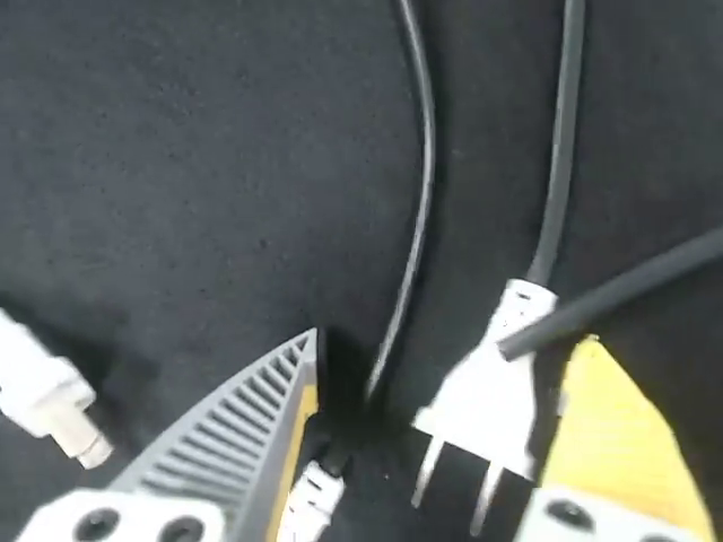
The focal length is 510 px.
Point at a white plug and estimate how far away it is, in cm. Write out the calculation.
Position in the image: (480, 412)
Opposite edges: (434, 399), (534, 413)
Size in pixels = √((534 − 434)² + (413 − 399)²) = 101 px
Real size ≈ 2.1 cm
Depth = focal length × real size / size in pixels = 510 × 2.1 / 101 = 10.6 cm
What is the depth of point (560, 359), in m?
0.113
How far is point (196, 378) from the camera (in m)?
0.117
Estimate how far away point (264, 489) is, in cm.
8.6
